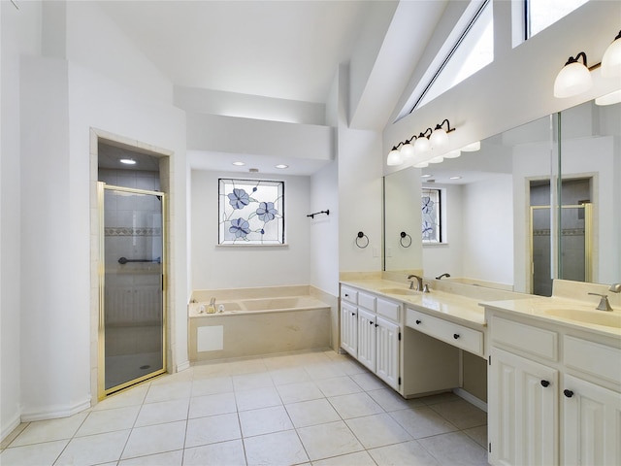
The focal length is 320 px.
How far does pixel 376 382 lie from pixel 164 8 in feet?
12.5

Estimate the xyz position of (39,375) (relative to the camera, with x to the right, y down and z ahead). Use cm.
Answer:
(-194, 102, 232)

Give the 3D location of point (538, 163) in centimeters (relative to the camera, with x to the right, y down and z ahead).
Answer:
(143, -44, 204)

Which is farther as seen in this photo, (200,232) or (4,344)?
(200,232)

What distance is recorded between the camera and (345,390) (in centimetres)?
279

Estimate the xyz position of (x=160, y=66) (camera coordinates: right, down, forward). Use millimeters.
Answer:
(-1531, -1700, 3311)

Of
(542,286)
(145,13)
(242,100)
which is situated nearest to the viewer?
(542,286)

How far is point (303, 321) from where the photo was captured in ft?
12.2

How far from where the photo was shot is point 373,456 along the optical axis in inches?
76.1

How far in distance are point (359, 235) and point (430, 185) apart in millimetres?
941

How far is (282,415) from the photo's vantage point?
2.40 meters

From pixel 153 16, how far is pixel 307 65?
152 cm

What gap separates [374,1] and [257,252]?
3.10 meters

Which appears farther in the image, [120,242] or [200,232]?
[200,232]

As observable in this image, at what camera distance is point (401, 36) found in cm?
278

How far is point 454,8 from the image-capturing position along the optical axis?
2592mm

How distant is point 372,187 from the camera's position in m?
3.65

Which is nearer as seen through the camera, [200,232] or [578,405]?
[578,405]

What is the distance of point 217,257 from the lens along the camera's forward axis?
4.30 m

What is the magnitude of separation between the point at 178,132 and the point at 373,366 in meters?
2.90

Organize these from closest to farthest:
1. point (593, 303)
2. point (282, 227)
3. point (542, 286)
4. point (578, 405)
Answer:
point (578, 405)
point (593, 303)
point (542, 286)
point (282, 227)

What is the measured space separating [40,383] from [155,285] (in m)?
1.11

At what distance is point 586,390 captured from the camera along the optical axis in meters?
1.28
